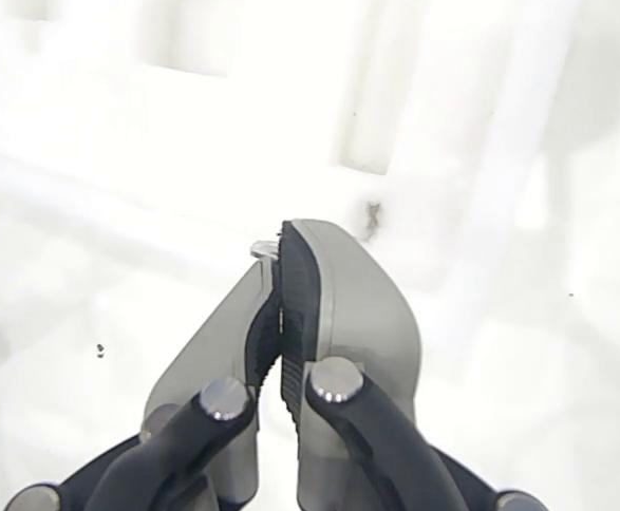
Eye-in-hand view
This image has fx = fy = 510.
Of the two, the spot at pixel (32, 296) and the spot at pixel (288, 5), the one nearest the camera is the spot at pixel (288, 5).
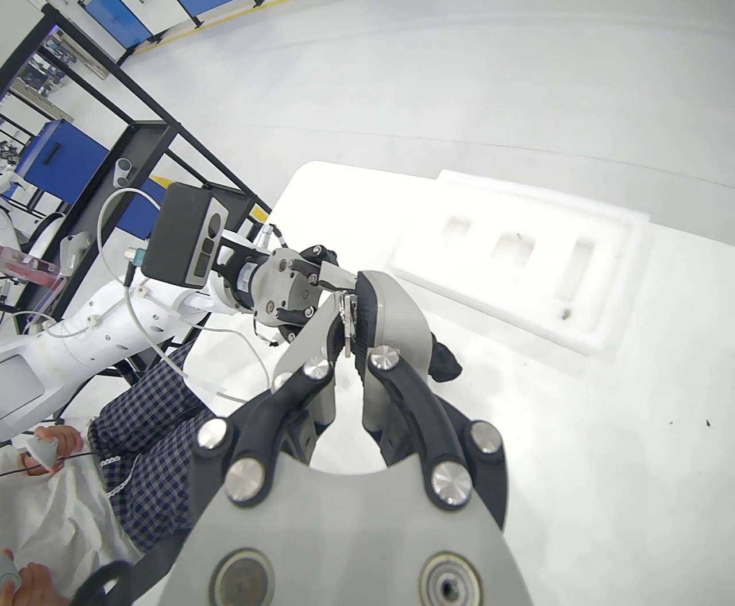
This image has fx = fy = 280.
Of the two, the spot at pixel (225, 104) and the spot at pixel (300, 150), the one nearest the camera is the spot at pixel (300, 150).
